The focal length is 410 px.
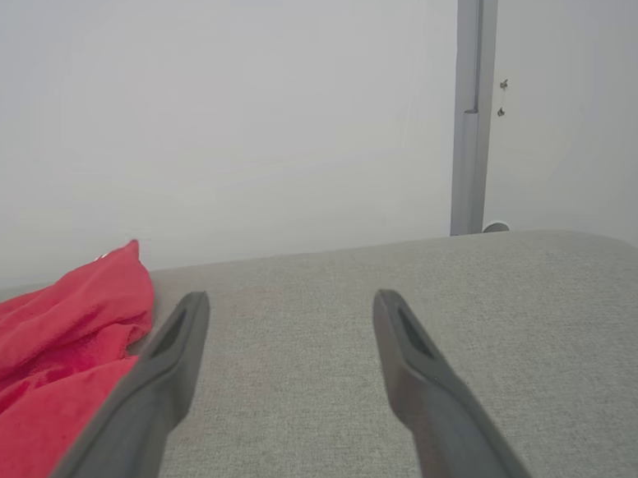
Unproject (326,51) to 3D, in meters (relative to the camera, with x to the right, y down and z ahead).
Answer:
(0.010, -0.246, 0.526)

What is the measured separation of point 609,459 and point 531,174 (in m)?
0.51

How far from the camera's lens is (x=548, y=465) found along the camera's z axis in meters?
0.23

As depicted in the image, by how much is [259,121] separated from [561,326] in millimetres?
426

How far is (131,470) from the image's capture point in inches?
2.46

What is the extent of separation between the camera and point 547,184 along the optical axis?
66.5 cm

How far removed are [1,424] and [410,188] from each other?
1.799 feet

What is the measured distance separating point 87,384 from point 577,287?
0.39m

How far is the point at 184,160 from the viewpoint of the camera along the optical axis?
576 millimetres

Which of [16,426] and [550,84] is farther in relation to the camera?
[550,84]

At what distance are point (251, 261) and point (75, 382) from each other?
239mm

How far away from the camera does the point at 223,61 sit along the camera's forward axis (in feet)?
1.71

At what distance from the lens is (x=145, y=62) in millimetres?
514

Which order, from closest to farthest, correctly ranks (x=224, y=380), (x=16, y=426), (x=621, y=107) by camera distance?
(x=16, y=426)
(x=224, y=380)
(x=621, y=107)

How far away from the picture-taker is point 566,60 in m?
0.58

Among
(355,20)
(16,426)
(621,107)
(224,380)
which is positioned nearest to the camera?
(16,426)

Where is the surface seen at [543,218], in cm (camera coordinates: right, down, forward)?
(36.4, -3.5, 68.8)

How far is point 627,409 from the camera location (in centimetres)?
25.5

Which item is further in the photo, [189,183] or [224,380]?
[189,183]

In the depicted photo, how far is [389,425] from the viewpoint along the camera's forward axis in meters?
0.26

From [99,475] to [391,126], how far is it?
1.871 feet

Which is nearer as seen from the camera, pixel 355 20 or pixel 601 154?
pixel 355 20

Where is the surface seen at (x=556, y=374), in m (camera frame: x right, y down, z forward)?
(0.157, 0.090, 0.283)
